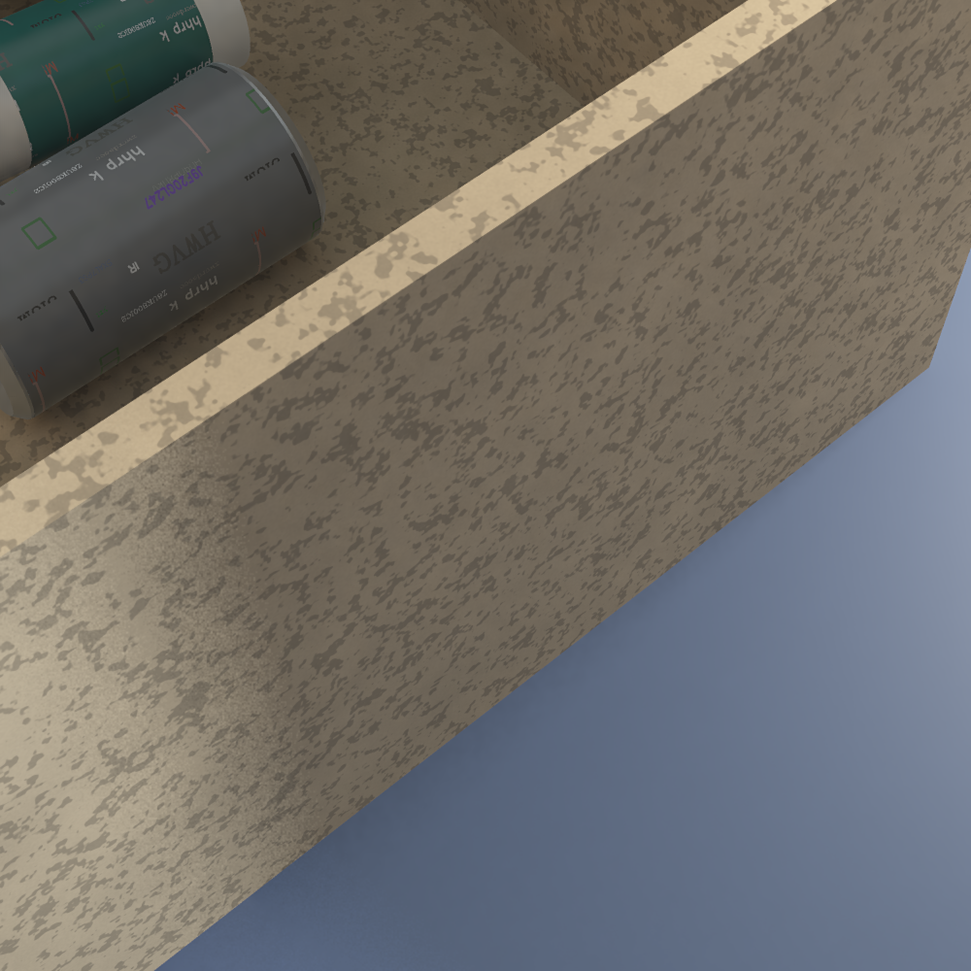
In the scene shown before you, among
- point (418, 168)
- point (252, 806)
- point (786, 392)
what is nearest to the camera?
point (252, 806)

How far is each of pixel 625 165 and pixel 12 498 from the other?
138 millimetres

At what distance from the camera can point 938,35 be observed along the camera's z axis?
0.416 m

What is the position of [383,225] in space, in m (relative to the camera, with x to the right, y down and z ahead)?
(-0.036, -0.091, 0.619)

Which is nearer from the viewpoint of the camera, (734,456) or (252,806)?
(252,806)

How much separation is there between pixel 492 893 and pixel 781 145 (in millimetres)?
225

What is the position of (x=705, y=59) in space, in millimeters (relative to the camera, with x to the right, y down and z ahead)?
(45, -87, 362)

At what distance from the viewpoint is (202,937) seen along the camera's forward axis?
49.3 cm

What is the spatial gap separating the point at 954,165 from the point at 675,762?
7.32 inches

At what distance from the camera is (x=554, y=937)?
49.2 centimetres

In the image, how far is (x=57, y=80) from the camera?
1.838ft

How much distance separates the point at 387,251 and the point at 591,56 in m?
0.308

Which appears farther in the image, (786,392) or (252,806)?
(786,392)

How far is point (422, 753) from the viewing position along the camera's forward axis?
51.5cm

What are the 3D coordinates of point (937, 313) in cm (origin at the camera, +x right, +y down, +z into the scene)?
(14.1, -5.4, 55.5)

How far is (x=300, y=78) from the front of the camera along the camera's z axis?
655 mm

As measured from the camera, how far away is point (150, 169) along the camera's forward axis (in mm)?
549

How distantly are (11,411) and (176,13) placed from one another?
14.1cm

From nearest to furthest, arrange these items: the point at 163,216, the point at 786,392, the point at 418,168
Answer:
1. the point at 786,392
2. the point at 163,216
3. the point at 418,168

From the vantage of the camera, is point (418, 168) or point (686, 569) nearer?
point (686, 569)

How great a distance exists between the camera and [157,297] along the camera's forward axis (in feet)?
1.820

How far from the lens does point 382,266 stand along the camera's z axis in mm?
336

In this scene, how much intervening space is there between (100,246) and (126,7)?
87 millimetres
